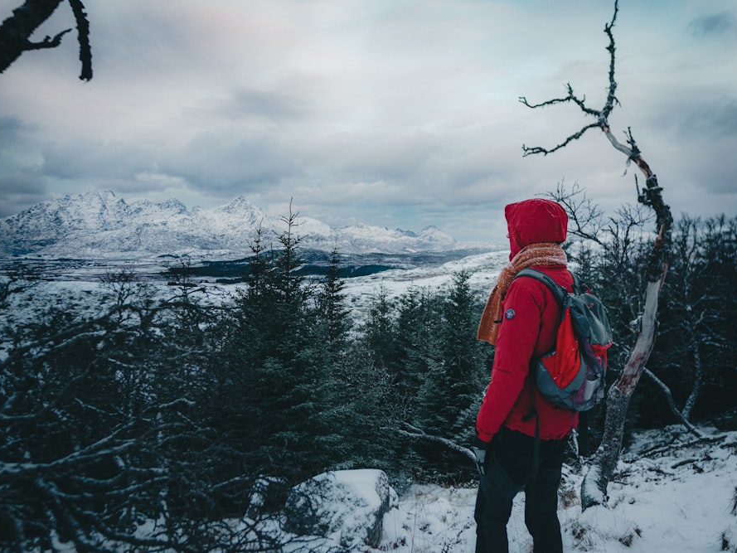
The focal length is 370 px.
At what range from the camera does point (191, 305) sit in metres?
3.50

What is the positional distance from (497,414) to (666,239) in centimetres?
464

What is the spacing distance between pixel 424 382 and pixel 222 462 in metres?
11.8

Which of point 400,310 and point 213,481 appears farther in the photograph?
point 400,310

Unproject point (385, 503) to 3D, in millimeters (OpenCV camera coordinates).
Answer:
(258, 3645, 5856)

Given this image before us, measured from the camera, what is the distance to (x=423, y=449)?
13.7 m

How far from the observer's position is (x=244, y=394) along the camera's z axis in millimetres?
4232

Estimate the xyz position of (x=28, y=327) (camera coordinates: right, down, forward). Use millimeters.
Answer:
(-4584, 697, 4869)

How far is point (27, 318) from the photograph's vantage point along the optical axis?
20.7 ft

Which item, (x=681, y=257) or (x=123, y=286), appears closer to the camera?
(x=123, y=286)

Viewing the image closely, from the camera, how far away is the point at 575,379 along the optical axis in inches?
104

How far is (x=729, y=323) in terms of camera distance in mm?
17461

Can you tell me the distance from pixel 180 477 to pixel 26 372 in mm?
1621

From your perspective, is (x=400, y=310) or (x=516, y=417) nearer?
(x=516, y=417)

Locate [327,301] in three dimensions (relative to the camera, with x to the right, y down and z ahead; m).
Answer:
(-2.65, 1.63, 23.56)

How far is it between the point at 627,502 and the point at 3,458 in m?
7.43

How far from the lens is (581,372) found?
105 inches

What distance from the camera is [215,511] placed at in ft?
9.12

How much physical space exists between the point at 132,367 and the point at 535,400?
3444 millimetres

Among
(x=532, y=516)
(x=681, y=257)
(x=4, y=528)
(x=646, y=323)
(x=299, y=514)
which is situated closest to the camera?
(x=4, y=528)

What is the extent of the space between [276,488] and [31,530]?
5.58 feet

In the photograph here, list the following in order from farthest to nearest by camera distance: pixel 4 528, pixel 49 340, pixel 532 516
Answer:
pixel 532 516, pixel 49 340, pixel 4 528

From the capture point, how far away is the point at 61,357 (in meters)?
4.02
